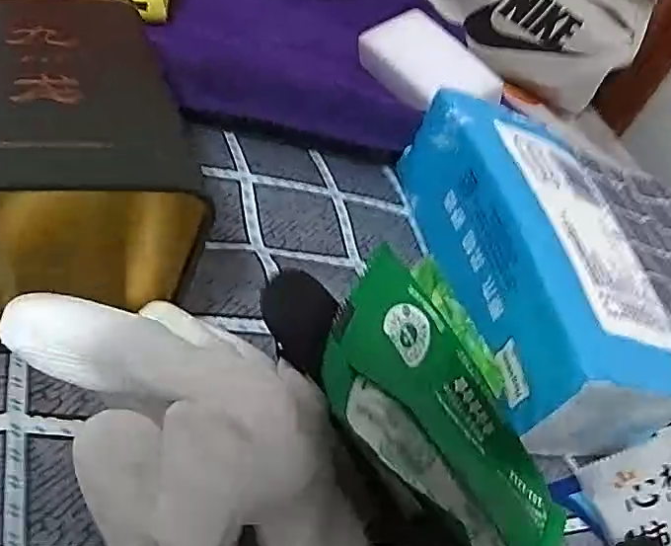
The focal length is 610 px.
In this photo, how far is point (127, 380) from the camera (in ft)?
0.391

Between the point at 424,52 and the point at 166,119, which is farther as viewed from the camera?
the point at 424,52

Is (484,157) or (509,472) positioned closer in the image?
(509,472)

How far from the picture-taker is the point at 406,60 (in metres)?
0.345

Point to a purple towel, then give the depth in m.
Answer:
[269, 40], 0.351 m

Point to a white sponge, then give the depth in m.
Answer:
(427,65), 0.344 m

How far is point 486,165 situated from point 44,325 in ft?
0.604

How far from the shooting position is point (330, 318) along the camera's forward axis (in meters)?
0.138

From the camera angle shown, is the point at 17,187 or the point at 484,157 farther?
the point at 484,157

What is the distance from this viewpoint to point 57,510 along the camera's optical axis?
129 millimetres

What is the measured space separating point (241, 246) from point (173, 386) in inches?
4.44

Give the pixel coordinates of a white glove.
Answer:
(190, 416)

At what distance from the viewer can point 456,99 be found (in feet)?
0.883

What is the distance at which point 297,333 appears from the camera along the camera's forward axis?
136mm

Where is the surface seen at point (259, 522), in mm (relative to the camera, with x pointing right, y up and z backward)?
(-13, -47, -108)

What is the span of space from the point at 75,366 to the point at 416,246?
7.34 inches

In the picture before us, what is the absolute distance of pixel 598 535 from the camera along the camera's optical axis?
0.212m

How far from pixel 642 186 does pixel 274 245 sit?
46.1 cm

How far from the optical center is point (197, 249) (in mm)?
154

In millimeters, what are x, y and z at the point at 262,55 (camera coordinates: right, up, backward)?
(-35, 125, -331)

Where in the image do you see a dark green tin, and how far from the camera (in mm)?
(42, 139), 128 mm
